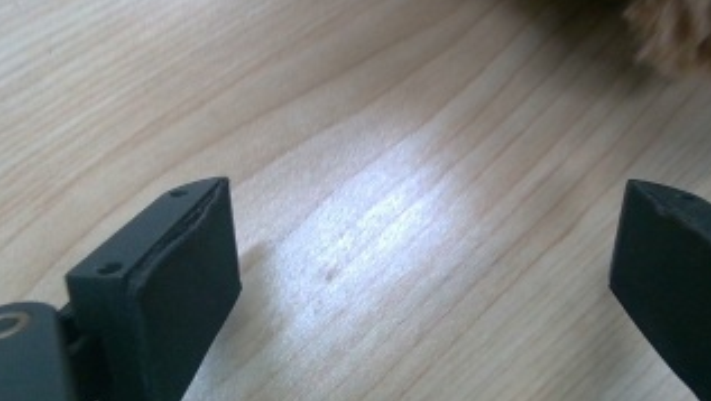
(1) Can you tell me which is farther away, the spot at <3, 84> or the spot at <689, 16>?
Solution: the spot at <3, 84>
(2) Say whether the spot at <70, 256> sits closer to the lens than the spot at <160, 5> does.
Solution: yes
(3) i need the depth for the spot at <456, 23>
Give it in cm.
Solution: 14.1 centimetres
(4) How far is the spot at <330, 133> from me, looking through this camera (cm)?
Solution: 12.6 centimetres
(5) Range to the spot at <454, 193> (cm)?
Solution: 11.9 centimetres
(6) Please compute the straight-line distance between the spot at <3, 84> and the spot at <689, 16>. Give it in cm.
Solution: 16.5 centimetres
